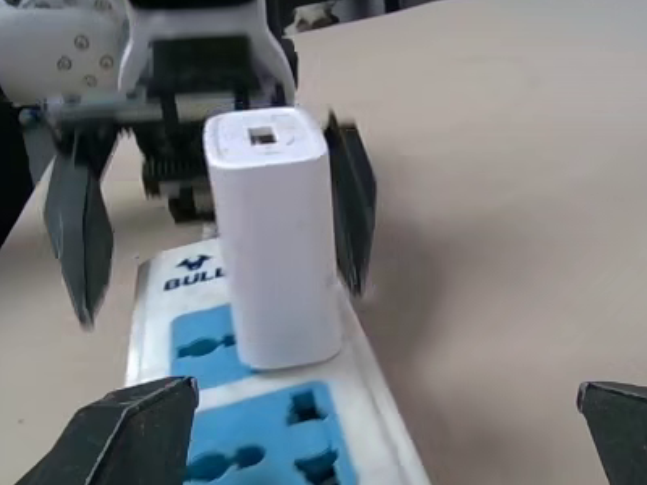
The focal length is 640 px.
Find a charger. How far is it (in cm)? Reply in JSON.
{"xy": [274, 241], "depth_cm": 13.3}
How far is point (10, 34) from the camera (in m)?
0.250
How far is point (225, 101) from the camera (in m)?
0.202
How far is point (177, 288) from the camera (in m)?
0.181
